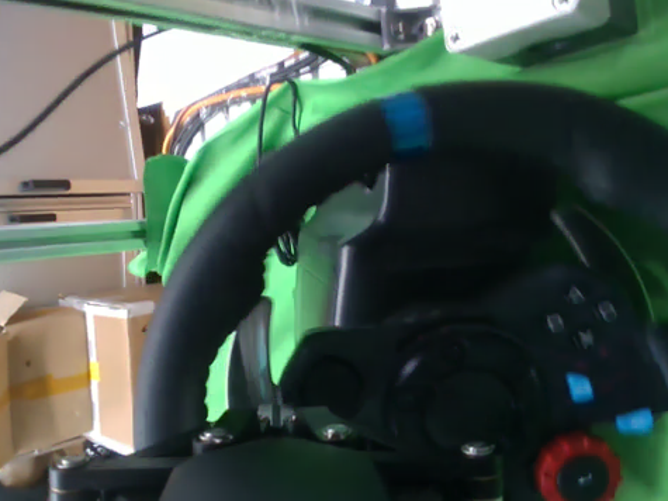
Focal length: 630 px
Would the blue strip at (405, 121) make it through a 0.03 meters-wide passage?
yes
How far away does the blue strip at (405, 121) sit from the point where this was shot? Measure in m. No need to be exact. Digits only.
0.23
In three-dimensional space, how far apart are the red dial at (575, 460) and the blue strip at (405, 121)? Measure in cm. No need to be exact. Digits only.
16
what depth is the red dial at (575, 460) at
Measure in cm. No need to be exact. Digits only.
26
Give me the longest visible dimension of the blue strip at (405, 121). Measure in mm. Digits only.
23
